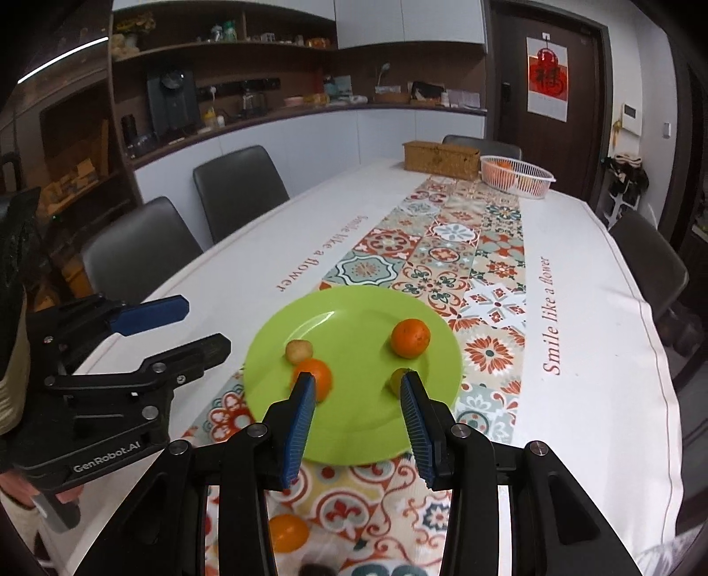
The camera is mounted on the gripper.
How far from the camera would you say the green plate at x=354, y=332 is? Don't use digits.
thirty-one centimetres

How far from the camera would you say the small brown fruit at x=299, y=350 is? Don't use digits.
twenty-seven centimetres

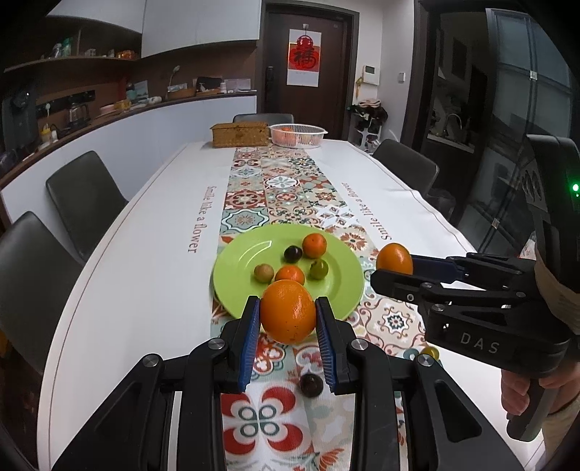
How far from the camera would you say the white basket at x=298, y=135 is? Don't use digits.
eighty-six centimetres

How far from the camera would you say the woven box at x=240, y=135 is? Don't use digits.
eighty-eight centimetres

